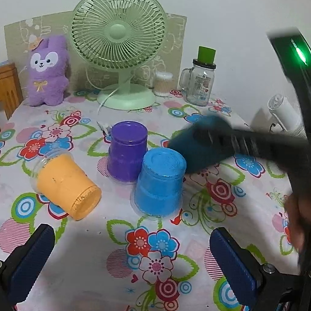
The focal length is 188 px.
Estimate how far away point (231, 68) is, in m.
0.577
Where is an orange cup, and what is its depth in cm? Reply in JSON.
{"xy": [68, 186], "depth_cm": 22.2}
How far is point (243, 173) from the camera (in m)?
0.326
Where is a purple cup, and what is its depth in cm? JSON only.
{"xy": [127, 150], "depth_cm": 25.5}
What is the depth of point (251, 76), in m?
0.601
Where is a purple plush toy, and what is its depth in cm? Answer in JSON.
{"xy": [48, 72], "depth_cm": 43.8}
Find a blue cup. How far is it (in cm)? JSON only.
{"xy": [161, 182], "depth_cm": 21.1}
